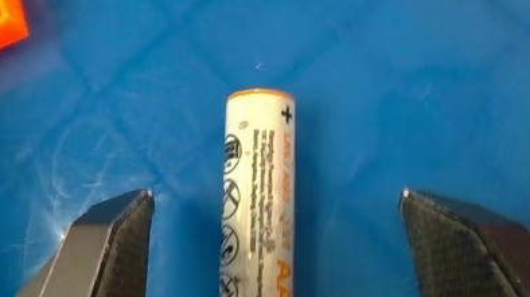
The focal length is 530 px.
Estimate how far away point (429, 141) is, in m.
0.112
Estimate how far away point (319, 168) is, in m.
0.115
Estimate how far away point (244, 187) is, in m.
0.105
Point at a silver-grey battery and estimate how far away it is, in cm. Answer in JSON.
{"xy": [258, 218], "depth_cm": 10.3}
